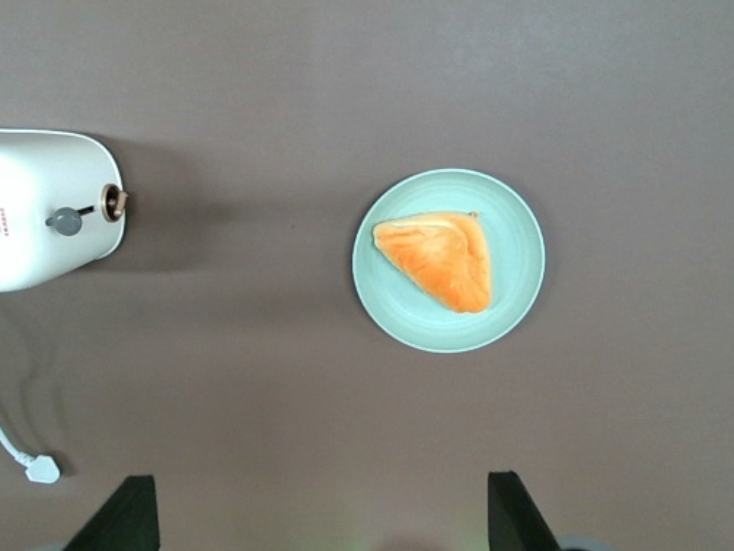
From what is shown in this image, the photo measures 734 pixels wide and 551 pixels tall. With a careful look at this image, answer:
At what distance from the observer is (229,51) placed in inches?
22.12

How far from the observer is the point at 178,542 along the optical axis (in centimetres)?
72.8

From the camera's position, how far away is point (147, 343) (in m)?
0.653

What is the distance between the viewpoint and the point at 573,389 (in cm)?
64.4

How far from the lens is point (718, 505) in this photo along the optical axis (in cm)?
67.7

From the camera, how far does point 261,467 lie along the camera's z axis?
69.0cm

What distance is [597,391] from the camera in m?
0.643

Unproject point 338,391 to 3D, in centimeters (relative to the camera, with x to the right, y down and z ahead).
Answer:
(-3.3, 13.6, 65.8)

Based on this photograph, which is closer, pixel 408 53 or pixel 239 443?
pixel 408 53

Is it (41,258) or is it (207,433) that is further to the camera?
(207,433)

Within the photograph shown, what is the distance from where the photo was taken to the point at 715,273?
0.600 m

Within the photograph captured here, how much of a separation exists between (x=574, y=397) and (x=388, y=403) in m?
0.215

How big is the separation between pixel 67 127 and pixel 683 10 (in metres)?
0.630

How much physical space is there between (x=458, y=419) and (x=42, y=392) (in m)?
0.504

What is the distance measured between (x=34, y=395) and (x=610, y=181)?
0.711 metres

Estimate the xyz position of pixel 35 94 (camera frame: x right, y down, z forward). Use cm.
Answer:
(-34.8, -19.0, 58.1)

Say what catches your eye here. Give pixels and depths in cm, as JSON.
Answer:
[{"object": "toaster button", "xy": [67, 223], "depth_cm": 46.8}]

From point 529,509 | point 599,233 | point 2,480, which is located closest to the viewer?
point 529,509
